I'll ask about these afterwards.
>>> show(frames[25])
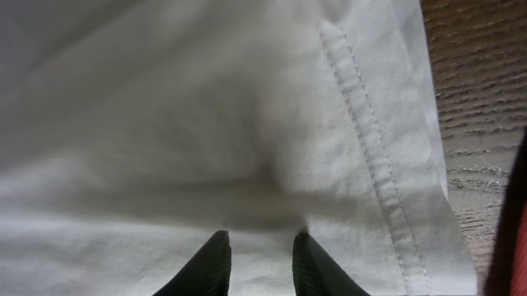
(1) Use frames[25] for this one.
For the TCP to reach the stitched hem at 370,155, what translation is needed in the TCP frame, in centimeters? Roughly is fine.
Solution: Head 4 cm to the right, 3 cm up and 1 cm forward.
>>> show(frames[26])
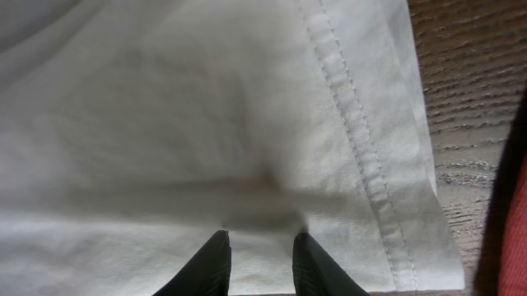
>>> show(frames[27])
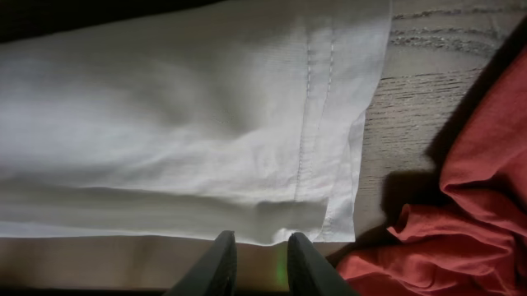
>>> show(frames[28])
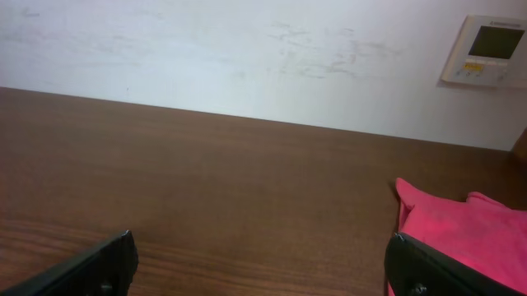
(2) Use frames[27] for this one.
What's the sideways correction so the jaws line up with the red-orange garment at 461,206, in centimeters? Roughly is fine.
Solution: Approximately 10 cm to the right.
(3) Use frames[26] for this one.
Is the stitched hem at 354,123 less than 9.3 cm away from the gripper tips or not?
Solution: yes
